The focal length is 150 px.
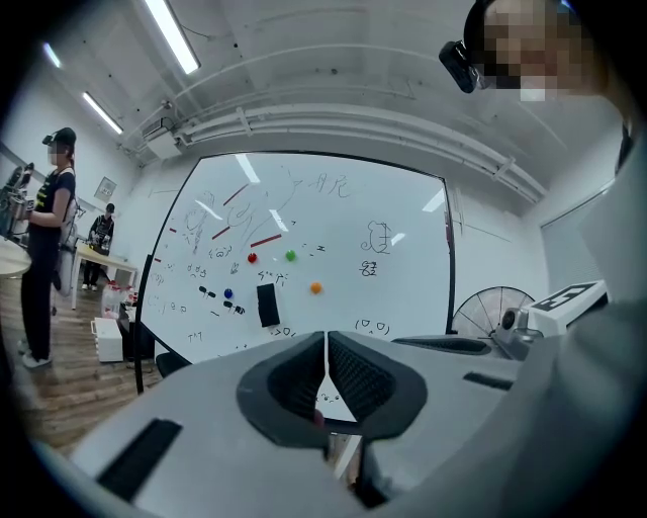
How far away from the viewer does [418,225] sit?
0.45 metres

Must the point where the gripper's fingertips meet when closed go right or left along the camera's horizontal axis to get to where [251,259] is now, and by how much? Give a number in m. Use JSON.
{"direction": "left", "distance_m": 0.234}

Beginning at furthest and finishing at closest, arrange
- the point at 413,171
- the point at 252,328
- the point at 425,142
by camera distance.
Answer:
the point at 425,142, the point at 413,171, the point at 252,328

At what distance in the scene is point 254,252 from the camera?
0.46 meters

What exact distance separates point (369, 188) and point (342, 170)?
127 millimetres

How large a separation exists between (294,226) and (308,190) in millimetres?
143

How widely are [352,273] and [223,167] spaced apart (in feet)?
2.42

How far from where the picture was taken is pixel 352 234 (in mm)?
453

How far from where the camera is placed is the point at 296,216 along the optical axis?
48.0 cm

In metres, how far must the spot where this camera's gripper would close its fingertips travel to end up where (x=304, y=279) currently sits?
0.32

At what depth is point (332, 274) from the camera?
1.393 feet

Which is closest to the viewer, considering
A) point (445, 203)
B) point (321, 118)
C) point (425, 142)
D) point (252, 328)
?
point (252, 328)

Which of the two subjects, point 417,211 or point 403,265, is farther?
point 417,211

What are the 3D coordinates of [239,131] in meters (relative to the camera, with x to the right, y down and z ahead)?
(-1.096, -1.630, 1.467)

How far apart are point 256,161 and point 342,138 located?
4.248 ft

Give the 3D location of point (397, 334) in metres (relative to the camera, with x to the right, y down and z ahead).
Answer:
(0.201, 0.210, 0.370)

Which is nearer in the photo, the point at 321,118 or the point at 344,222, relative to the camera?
the point at 344,222

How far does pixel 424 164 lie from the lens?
1300 millimetres

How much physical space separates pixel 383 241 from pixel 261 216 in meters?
0.41

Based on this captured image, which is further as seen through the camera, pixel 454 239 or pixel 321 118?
pixel 321 118

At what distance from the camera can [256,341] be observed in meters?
0.39

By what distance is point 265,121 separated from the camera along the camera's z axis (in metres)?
1.38

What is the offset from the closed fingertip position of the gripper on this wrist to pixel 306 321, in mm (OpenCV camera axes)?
(-56, 119, 285)

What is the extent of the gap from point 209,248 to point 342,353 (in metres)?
0.58

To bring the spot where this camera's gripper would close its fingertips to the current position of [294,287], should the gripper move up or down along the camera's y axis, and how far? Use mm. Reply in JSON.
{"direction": "down", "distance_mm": 31}

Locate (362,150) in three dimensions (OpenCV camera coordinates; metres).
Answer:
(0.389, -1.111, 1.359)

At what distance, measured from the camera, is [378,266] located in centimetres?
42.3
